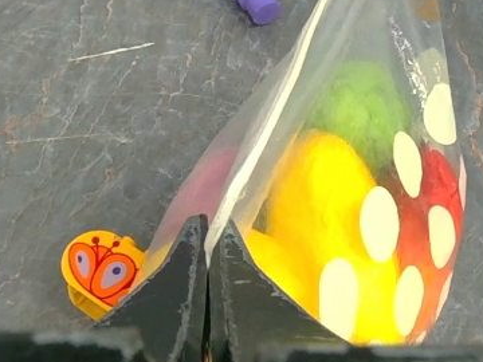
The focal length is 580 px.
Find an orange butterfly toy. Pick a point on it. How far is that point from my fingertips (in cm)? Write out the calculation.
Where the fingertips would meet: at (210, 231), depth ~ 14.9 cm
Orange butterfly toy: at (103, 258), depth ~ 32.2 cm
Ahead = object depth - fingertip depth = 32.2 - 14.9 = 17.3 cm
Right of the fingertips ~ -6.2 cm
Down from the fingertips ~ 3.7 cm
Distance = sqrt(ahead**2 + right**2 + down**2) = sqrt(17.3**2 + (-6.2)**2 + 3.7**2) = 18.7 cm
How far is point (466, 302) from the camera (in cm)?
36.1
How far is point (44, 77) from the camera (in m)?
0.440
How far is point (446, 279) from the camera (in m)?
0.282
